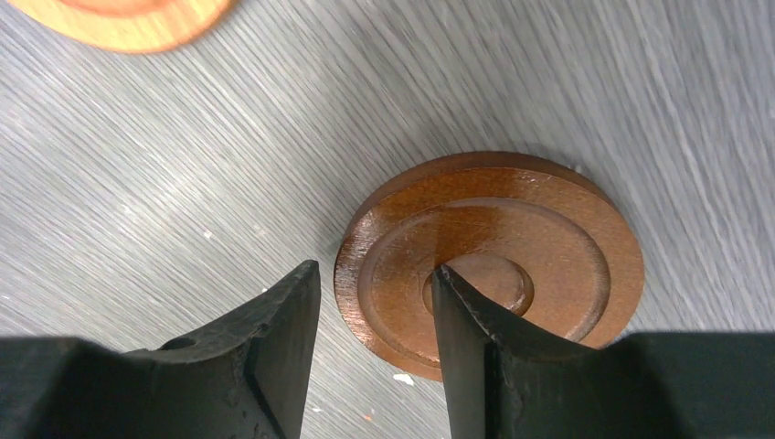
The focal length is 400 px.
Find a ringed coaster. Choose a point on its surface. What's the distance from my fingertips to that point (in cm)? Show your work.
Where the fingertips would meet: at (374, 272), depth ≈ 14.9 cm
Ringed coaster: at (496, 214), depth ≈ 12.8 cm
Ahead = object depth − fingertip depth = 12.8 − 14.9 = -2.1 cm
Right of the fingertips ≈ 4.0 cm
Down from the fingertips ≈ -2.1 cm
Total distance = √(ahead² + right² + down²) = √((-2.1)² + 4.0² + (-2.1)²) = 5.0 cm
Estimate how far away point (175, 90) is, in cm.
12.4
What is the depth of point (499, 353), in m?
0.067
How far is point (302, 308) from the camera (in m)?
0.116
